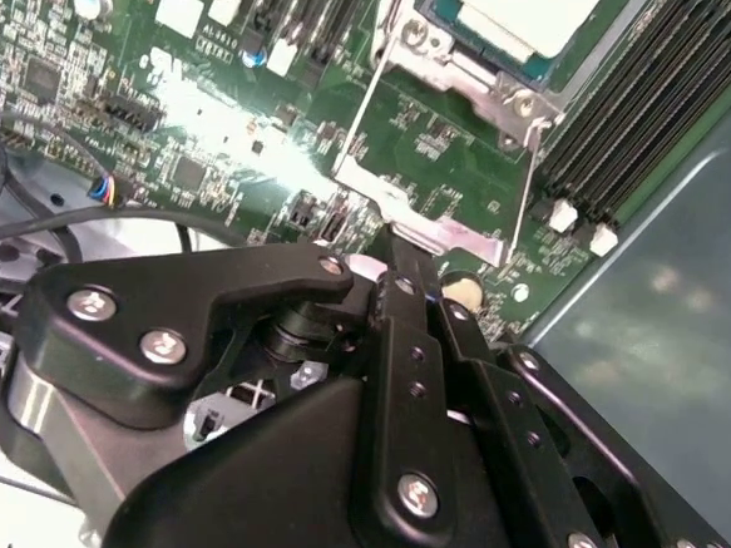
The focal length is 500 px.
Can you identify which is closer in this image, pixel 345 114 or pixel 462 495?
pixel 462 495

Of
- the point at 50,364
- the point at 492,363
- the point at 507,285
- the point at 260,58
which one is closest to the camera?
the point at 50,364

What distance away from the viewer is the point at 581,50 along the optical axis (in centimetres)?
17.1

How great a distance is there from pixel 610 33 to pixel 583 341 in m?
0.115

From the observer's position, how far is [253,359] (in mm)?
106

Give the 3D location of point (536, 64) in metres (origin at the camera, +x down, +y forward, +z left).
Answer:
(-0.072, 0.169, -0.058)

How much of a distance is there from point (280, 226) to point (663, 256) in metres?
0.149

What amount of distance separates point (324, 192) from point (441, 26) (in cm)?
7.4

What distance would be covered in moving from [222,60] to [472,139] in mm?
95

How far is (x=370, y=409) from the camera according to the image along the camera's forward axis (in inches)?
3.05

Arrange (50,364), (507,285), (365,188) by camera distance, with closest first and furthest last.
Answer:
(50,364)
(365,188)
(507,285)

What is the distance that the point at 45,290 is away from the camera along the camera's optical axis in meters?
0.067

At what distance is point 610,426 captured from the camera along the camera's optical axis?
10.7cm

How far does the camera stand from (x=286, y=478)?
6.4cm

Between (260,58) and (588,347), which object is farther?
(588,347)

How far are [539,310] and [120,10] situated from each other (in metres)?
0.204

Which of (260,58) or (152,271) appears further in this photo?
(260,58)

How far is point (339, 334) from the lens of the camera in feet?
0.384

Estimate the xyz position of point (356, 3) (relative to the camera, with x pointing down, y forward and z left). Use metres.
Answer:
(-0.090, 0.165, 0.003)

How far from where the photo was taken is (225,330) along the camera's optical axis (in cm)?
9.4

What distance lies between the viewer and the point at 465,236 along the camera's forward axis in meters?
0.207

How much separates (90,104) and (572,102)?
177mm

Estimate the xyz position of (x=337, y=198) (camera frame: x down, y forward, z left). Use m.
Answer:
(-0.030, 0.201, 0.011)
